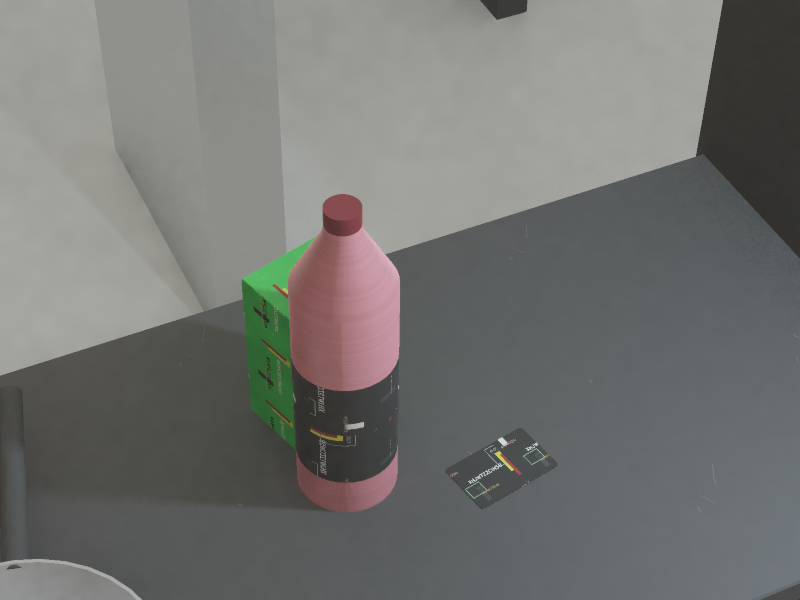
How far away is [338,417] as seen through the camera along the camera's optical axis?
4.467 ft

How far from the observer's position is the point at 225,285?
2807 mm

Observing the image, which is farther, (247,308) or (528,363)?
(528,363)

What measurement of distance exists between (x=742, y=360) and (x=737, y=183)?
245 mm

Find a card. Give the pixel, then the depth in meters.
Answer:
(501,468), 1.483 meters

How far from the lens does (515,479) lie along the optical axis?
1.47m

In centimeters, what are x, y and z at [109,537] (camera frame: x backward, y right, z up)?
(-142.6, -24.6, -20.1)

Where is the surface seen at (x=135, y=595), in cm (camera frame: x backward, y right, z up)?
(-133.1, -20.9, -23.3)

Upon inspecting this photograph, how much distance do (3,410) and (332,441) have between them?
28.7 centimetres

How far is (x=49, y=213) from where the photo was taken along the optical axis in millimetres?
3119

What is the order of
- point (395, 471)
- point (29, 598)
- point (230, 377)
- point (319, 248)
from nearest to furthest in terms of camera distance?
1. point (319, 248)
2. point (29, 598)
3. point (395, 471)
4. point (230, 377)

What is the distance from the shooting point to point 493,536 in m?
1.43

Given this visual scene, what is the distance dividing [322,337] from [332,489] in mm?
184

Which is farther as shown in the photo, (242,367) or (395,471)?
(242,367)

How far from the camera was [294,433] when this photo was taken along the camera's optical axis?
4.858 feet

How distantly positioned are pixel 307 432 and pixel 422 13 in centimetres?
230.5

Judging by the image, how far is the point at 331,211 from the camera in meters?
1.26

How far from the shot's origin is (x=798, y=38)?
1568mm
